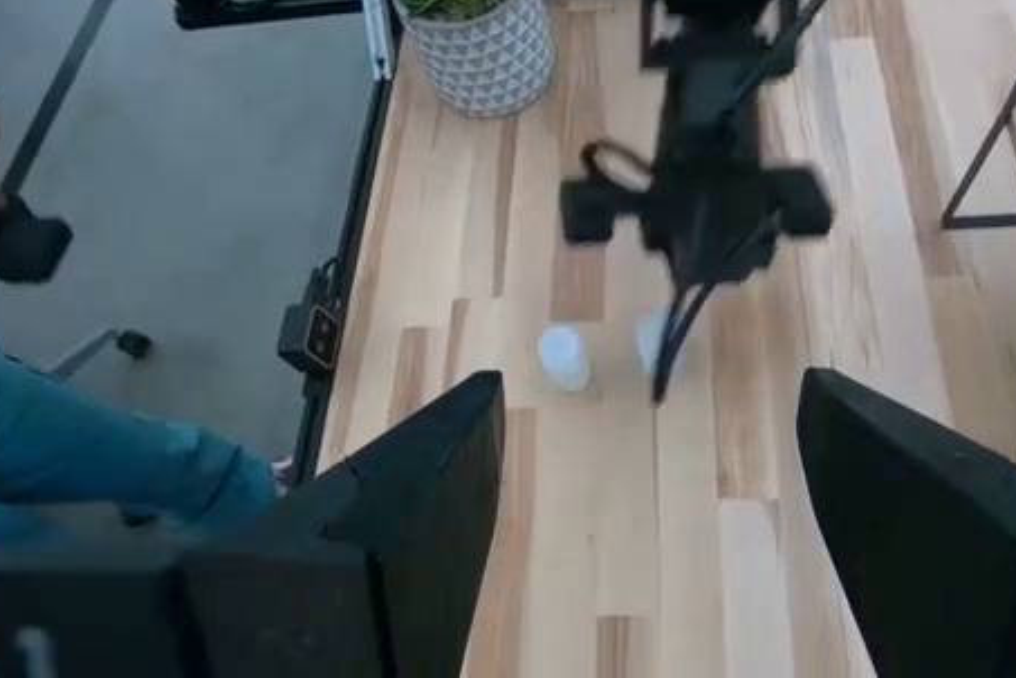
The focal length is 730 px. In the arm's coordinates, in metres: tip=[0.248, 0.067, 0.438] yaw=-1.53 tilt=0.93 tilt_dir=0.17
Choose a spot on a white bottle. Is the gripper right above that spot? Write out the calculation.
White bottle: at (561, 342)
Where the gripper would land: (717, 658)
Gap right in the image ≈ -0.098 m
Gap up in the image ≈ 0.211 m
Image right, in the arm's axes = (cos(yaw), sin(yaw)) = (cos(-1.53), sin(-1.53)) = (0.041, -0.999)
Image up, in the arm's axes = (-sin(yaw), cos(yaw)) = (0.999, 0.041)
Move = gap right * image right + gap up * image up = -0.098 * (0.041, -0.999) + 0.211 * (0.999, 0.041) = (0.207, 0.107) m
Goal = tip + move = (0.248, 0.067) + (0.207, 0.107) = (0.455, 0.174) m
Distance to move = sqrt(0.207^2 + 0.107^2) = 0.233 m
Lined up (within 0.02 m)? 0.233 >= 0.02, so no
